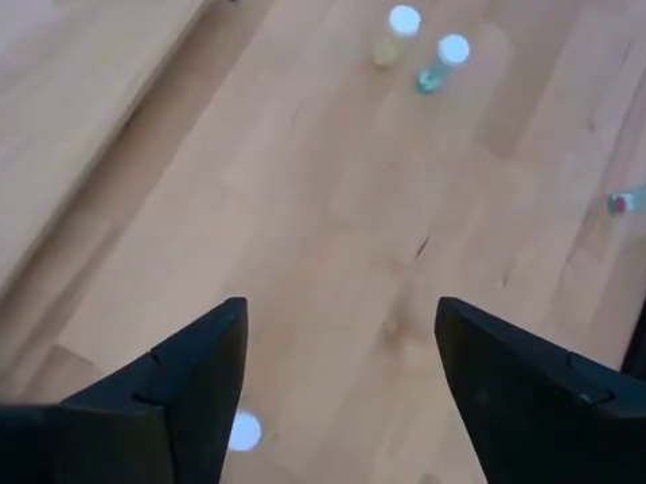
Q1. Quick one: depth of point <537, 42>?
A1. About 47.9 cm

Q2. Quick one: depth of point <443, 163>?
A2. About 43.6 cm

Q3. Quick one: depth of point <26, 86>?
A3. About 32.5 cm

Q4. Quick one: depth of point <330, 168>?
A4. About 41.2 cm

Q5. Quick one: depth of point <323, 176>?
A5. About 41.0 cm

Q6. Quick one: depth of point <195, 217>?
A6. About 38.0 cm

